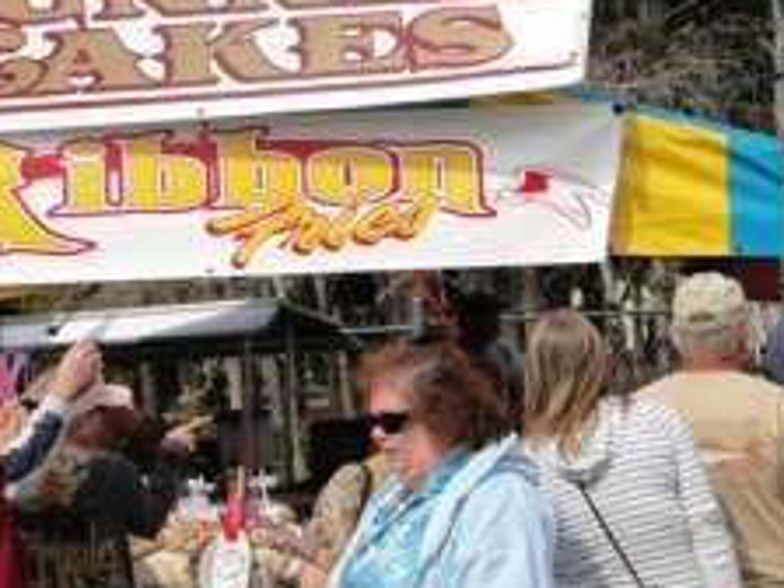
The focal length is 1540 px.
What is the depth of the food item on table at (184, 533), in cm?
555.1
